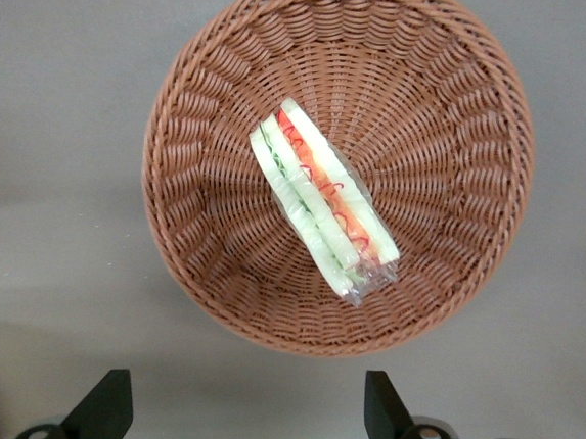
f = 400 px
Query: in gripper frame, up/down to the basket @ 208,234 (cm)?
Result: up: 3.4
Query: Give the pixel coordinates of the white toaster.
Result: Not in this picture
